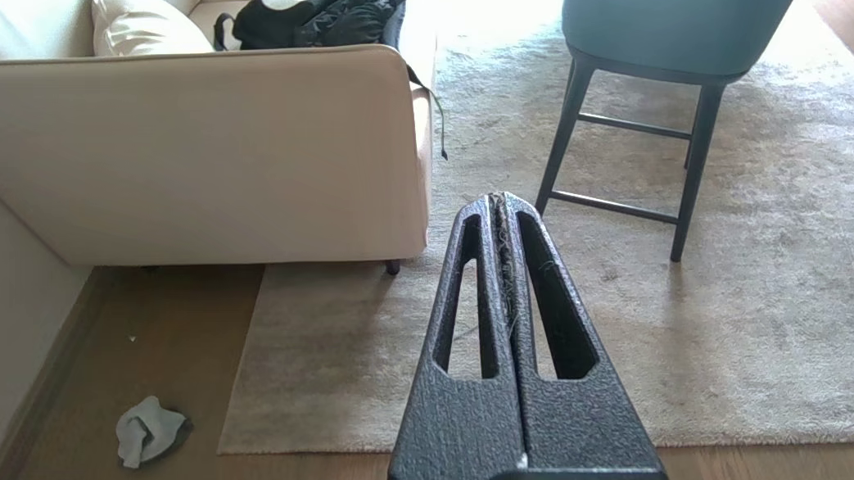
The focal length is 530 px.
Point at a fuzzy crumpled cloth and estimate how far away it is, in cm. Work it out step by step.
Position in the image: (146, 432)
Edges: (134, 406), (161, 454)
Size in the image = sqrt((161 - 134)^2 + (454 - 406)^2) = 55 px
Physical size: about 11.3 cm
Distance from the camera = focal length * physical size / size in the image = 530 * 11.3 / 55 = 108.9 cm
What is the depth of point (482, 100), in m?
1.772
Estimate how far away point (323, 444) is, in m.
1.077
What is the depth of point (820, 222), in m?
1.402
